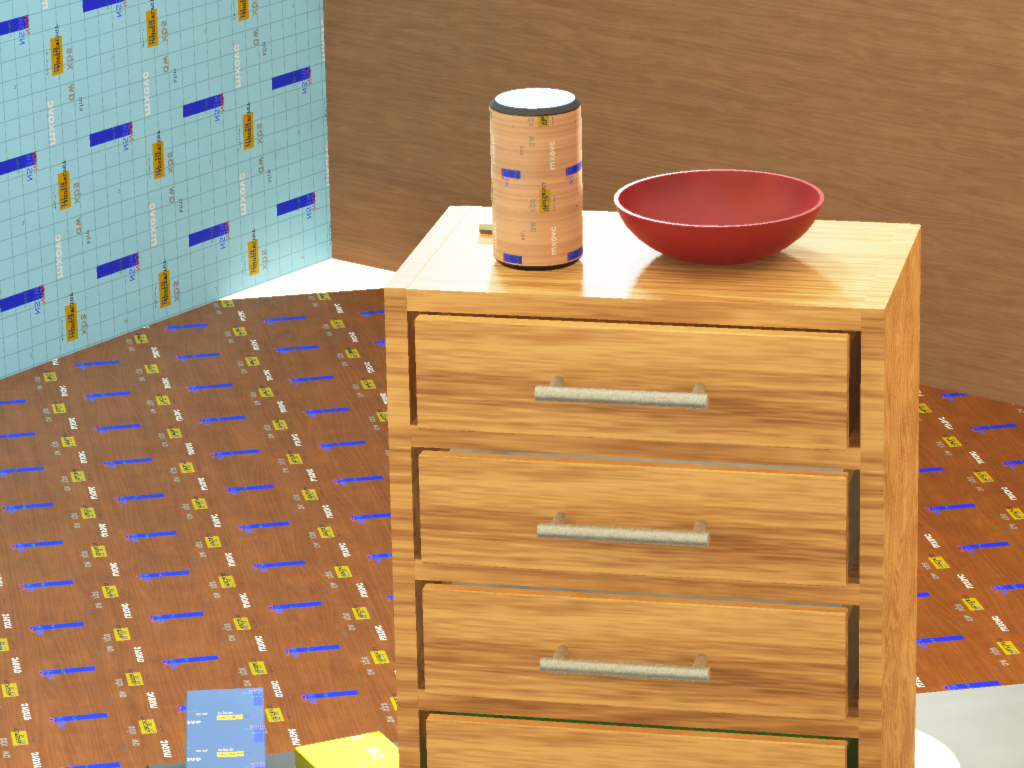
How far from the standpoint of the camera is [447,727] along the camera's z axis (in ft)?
10.27

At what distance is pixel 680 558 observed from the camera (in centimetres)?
305.0

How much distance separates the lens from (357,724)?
19.849 feet

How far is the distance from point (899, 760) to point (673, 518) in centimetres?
30.2

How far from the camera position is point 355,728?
6036mm

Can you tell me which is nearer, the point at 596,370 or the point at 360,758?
the point at 596,370

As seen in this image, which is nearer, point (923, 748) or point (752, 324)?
point (752, 324)

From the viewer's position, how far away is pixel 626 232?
3.17 metres

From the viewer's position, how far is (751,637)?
3058mm

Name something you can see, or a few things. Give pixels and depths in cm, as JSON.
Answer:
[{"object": "can", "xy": [536, 179], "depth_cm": 305.1}]

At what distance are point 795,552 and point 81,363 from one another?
15.549 feet

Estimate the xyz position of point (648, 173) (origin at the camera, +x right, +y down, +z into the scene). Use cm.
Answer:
(24.9, -38.3, 771.3)

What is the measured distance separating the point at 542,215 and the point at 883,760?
470 mm

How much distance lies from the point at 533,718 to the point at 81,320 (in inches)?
176.19

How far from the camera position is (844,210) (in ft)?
24.47

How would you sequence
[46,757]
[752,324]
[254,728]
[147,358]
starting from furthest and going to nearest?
[147,358] > [46,757] > [254,728] > [752,324]

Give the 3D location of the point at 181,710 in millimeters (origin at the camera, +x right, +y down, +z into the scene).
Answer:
(-477, 471, 6112)

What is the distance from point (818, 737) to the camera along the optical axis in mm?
3293
